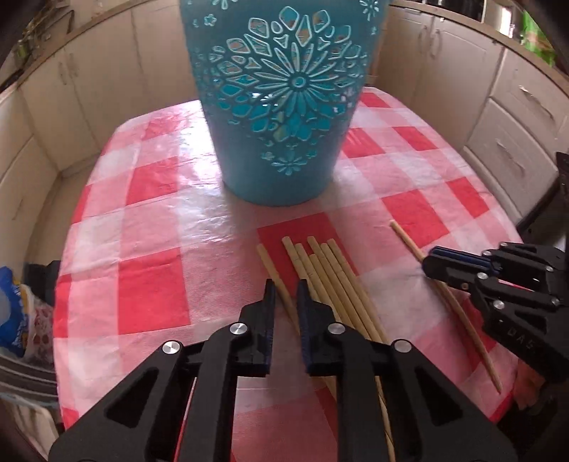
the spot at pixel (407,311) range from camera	0.123 m
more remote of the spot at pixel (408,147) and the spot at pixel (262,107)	The spot at pixel (408,147)
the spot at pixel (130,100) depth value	0.694 m
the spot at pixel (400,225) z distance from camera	0.164 m
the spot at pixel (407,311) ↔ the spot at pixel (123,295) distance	0.194 m
